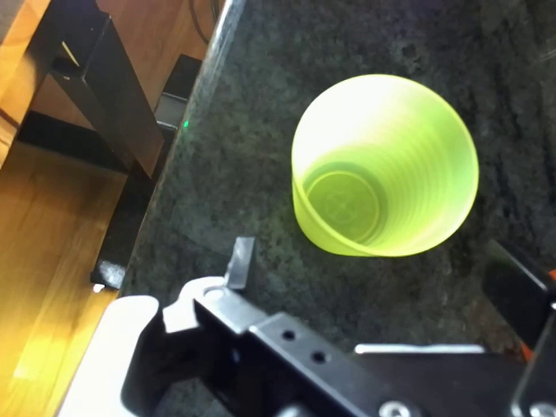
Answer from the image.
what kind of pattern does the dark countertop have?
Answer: mottled, stone-like pattern
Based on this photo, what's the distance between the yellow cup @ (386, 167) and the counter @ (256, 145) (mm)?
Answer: 78 mm
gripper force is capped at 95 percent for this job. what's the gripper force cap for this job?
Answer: the gripper force is capped at 95 percent.
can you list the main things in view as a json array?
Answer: ["cup", "countertop", "gripper", "wooden floor", "black metal leg"]
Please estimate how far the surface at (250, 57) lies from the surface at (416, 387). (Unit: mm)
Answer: 234 mm
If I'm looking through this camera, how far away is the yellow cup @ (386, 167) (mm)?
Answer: 239 mm
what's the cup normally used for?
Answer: it's normally used for holding drinks.
